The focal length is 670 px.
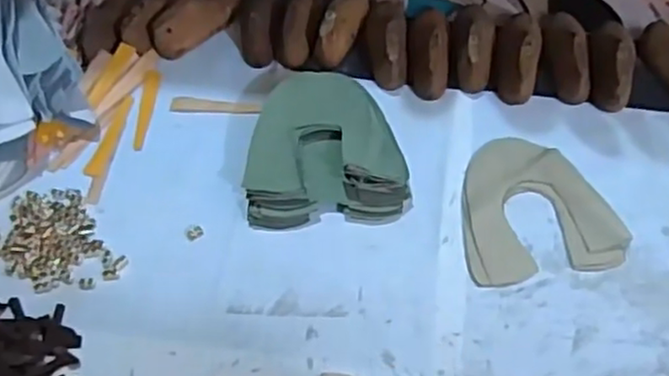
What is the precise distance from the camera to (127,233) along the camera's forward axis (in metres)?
0.723

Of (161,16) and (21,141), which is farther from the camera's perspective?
(161,16)

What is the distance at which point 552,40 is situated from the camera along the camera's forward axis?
0.817 m

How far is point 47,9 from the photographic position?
0.804 metres

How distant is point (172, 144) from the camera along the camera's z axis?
0.789 metres

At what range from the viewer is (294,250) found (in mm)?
699

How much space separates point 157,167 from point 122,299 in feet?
0.540

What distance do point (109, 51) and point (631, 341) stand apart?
2.216 feet

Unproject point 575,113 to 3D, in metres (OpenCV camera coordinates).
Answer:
(0.284, -0.088, 0.788)

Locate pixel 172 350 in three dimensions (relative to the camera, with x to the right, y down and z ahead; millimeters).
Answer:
(-158, 158, 651)

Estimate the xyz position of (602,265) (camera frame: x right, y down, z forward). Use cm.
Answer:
(27.4, 8.0, 68.3)

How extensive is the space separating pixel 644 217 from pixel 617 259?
63 millimetres

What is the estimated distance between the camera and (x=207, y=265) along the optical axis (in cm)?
69.7

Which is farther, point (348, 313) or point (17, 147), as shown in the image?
point (17, 147)

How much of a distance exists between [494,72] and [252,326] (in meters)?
0.425

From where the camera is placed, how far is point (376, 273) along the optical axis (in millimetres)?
691

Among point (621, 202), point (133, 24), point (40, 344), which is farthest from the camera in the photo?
point (133, 24)

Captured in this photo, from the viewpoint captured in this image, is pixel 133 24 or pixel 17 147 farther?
pixel 133 24

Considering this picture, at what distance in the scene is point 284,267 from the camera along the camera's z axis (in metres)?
0.689

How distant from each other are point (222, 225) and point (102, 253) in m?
0.130

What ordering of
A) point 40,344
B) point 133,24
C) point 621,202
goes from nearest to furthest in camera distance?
1. point 40,344
2. point 621,202
3. point 133,24

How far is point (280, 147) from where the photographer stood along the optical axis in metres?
0.732

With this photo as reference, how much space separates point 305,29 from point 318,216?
25.9cm
